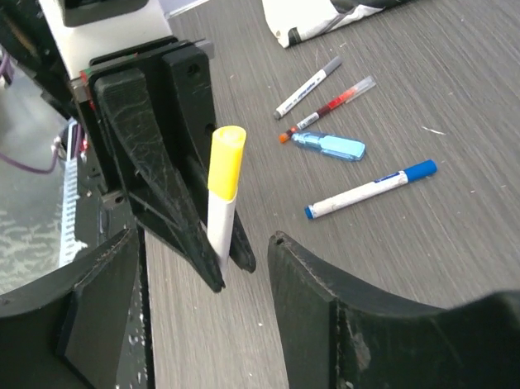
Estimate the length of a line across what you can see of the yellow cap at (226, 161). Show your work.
Actual size ≈ 1.2 cm
Edges: (210, 159), (241, 164)
Size in the image = √((241 − 210)² + (164 − 159)²) = 31 px
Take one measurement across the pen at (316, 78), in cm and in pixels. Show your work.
Actual size ≈ 12.4 cm
Edges: (274, 117), (340, 57)
Size in the image = √((340 − 274)² + (117 − 57)²) = 89 px
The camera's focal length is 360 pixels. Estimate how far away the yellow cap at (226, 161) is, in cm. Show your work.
Depth = focal length × actual size ÷ size in the image = 360 × 1.2 ÷ 31 = 13.9 cm
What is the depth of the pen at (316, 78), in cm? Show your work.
Depth = focal length × actual size ÷ size in the image = 360 × 12.4 ÷ 89 = 50.2 cm
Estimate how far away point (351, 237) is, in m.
0.38
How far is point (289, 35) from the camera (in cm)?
52.5
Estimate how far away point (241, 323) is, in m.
0.38
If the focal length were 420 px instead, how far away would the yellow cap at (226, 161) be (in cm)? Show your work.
Depth = focal length × actual size ÷ size in the image = 420 × 1.2 ÷ 31 = 16.3 cm
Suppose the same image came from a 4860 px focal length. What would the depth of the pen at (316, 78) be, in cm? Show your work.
Depth = focal length × actual size ÷ size in the image = 4860 × 12.4 ÷ 89 = 677.1 cm
